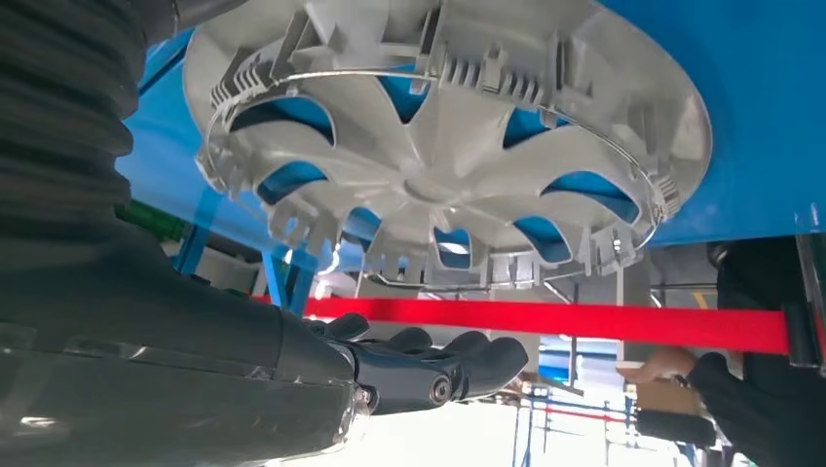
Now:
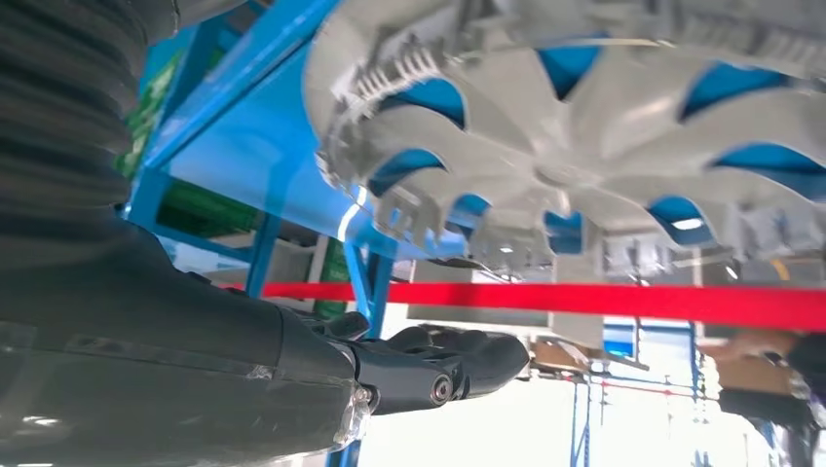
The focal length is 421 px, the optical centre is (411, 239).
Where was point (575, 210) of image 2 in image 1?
[457, 227]
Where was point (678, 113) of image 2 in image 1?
[502, 141]
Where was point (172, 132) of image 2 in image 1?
hidden
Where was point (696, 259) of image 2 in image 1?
[561, 275]
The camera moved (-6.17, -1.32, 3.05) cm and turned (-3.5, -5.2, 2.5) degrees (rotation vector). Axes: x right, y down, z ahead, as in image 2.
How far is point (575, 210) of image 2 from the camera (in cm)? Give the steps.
Same point in image 1: (457, 227)
Lens distortion: small
Without the rotation = (457, 227) rotated by (3.5, 5.2, -2.5) degrees = (495, 198)
Parallax in x = 495 - 575 = -80 px
Pixels from centre = 495 - 411 = 84 px
Depth = (focal length * move right - pixels from centre * move ahead) / parallax = (421 * (-6.17) - 84 * 3.05) / (-80) = (-2597.57 - 256.2) / (-80) = -2853.77 / (-80) = 35.7 cm
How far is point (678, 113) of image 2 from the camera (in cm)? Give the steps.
Same point in image 1: (502, 141)
Lens distortion: small
Without the rotation = (502, 141) rotated by (3.5, 5.2, -2.5) degrees = (540, 106)
Parallax in x = 540 - 678 = -138 px
Pixels from centre = 540 - 411 = 129 px
Depth = (focal length * move right - pixels from centre * move ahead) / parallax = (421 * (-6.17) - 129 * 3.05) / (-138) = (-2597.57 - 393.45) / (-138) = -2991.02 / (-138) = 21.7 cm
